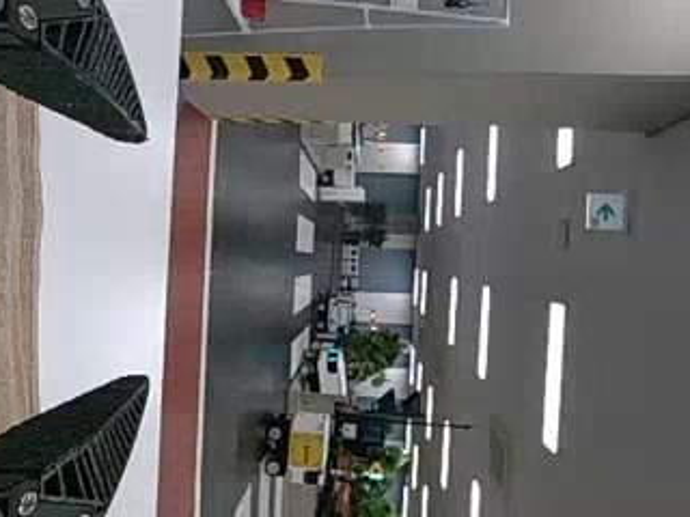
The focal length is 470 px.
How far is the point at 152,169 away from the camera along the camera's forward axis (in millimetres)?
539

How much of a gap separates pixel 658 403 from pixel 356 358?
269.00 inches

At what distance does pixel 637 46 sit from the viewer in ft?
6.734

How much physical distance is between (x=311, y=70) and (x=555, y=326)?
3.102 meters

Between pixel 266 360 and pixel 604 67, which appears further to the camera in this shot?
pixel 266 360

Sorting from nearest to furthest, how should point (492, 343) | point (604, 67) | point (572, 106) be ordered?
point (604, 67)
point (572, 106)
point (492, 343)

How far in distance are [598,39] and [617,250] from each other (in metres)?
1.584

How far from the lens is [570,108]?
97.96 inches

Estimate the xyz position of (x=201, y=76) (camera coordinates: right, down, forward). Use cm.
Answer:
(-69.2, -87.7, 222.4)

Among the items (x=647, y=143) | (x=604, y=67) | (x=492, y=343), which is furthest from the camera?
(x=492, y=343)

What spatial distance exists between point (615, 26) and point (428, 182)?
8.425 meters

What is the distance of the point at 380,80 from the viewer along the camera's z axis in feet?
7.300

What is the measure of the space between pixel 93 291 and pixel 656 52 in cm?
244.3

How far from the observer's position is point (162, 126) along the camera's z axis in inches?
21.91

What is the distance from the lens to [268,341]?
5168 mm

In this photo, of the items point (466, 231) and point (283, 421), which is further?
point (466, 231)

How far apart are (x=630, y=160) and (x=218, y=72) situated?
2587 mm

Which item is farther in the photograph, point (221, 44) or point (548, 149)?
point (548, 149)

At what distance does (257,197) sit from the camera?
4440 millimetres

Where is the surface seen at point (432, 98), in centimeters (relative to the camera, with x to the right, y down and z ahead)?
(44.9, -83.1, 242.6)

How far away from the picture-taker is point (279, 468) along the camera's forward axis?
5.213 meters

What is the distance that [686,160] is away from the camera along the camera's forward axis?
2497 millimetres

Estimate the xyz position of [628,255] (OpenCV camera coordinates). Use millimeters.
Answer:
(1801, -20, 3008)
